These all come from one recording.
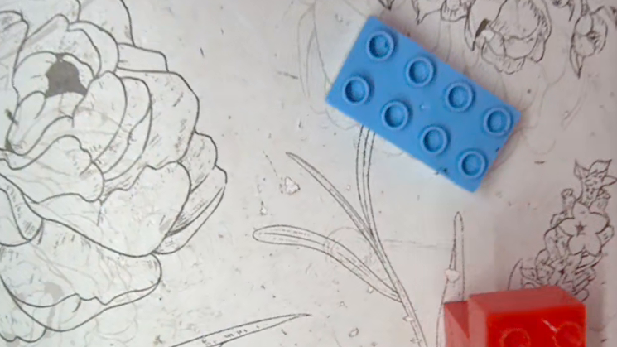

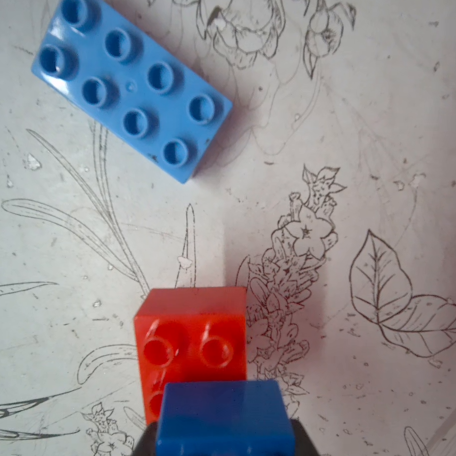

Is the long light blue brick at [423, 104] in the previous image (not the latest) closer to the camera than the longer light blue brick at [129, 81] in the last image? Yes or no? no
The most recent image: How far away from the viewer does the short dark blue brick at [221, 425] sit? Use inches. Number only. 3.2
